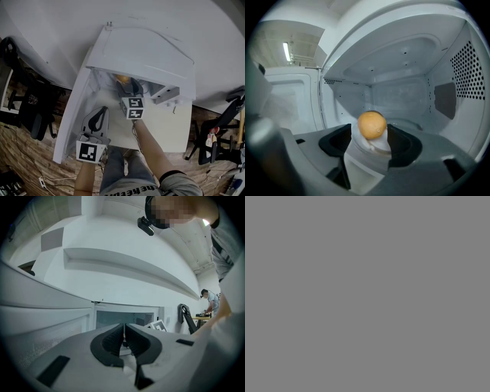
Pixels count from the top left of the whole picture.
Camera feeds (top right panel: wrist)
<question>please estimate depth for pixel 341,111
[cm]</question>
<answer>19.4 cm</answer>
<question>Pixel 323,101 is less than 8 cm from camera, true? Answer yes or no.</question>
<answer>No</answer>
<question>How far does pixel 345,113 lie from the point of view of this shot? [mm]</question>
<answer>212 mm</answer>
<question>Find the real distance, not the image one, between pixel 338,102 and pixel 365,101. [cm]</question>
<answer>15.3 cm</answer>
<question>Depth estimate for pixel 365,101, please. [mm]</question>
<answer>312 mm</answer>
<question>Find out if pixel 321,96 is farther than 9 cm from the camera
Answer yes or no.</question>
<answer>Yes</answer>
